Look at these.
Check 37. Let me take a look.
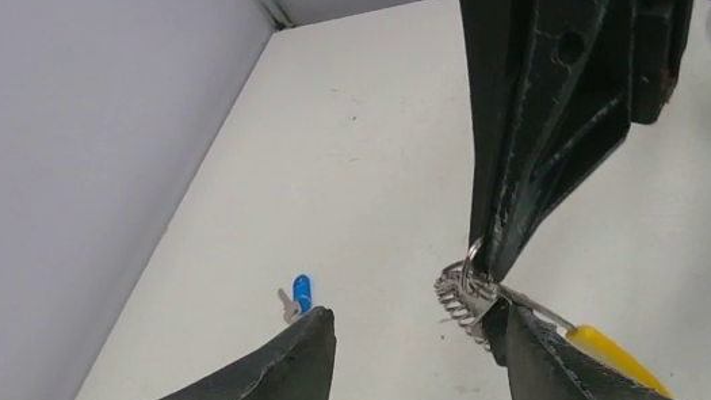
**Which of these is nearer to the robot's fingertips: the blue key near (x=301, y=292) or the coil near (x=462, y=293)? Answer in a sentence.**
Relative to the fingertips, the closer of the blue key near (x=301, y=292) and the coil near (x=462, y=293) is the coil.

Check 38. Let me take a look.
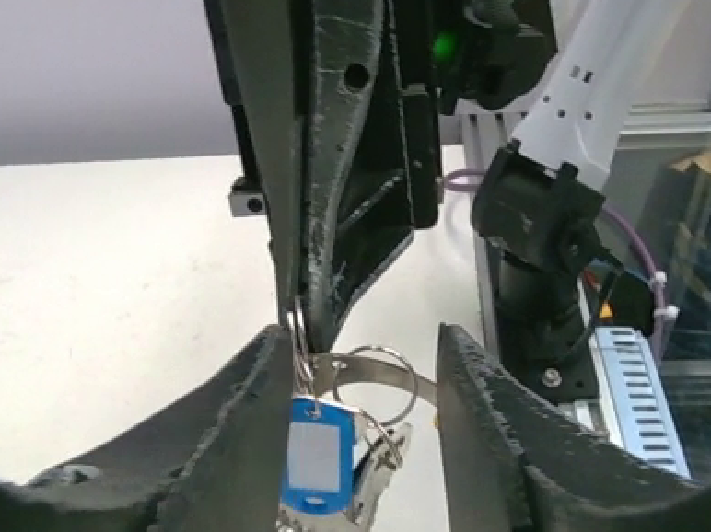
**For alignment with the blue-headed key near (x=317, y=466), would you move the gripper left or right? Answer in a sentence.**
To grasp the blue-headed key near (x=317, y=466), the jaws have to slide left.

